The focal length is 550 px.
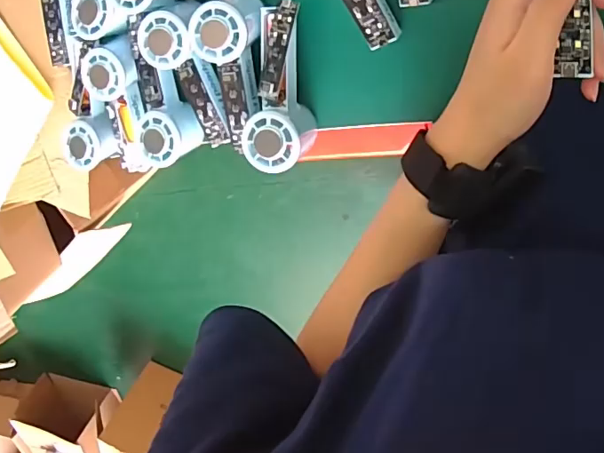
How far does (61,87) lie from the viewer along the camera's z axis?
61.5cm

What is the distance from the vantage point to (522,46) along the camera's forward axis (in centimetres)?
23.4

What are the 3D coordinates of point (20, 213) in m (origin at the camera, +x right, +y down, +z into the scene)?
(-0.682, -0.047, 1.177)

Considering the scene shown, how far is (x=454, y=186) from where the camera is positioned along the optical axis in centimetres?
29.1

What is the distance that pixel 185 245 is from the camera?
64.10 inches

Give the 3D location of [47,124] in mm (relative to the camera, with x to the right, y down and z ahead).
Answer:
(-345, -138, 661)

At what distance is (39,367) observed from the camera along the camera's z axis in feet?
7.409

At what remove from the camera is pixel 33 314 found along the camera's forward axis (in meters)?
2.001

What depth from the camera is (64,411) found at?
224.1cm

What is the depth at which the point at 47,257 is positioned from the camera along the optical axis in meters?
1.242

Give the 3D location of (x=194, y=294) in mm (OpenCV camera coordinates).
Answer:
(-336, 203, 1658)

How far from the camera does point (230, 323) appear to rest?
32.0 centimetres
